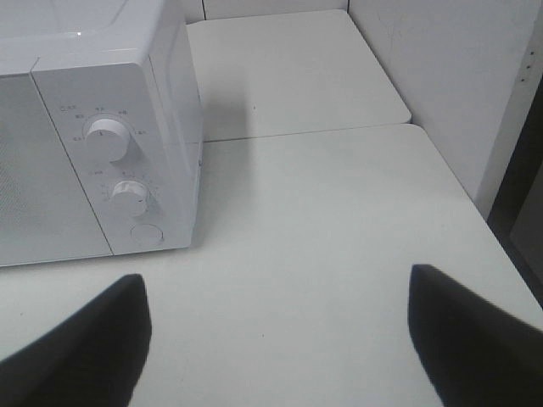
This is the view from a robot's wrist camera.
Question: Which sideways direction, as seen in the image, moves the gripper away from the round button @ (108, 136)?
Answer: right

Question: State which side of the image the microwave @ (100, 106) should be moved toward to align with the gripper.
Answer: right

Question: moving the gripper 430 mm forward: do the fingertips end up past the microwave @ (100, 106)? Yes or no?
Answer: yes

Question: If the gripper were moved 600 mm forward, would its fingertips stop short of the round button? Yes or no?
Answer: no

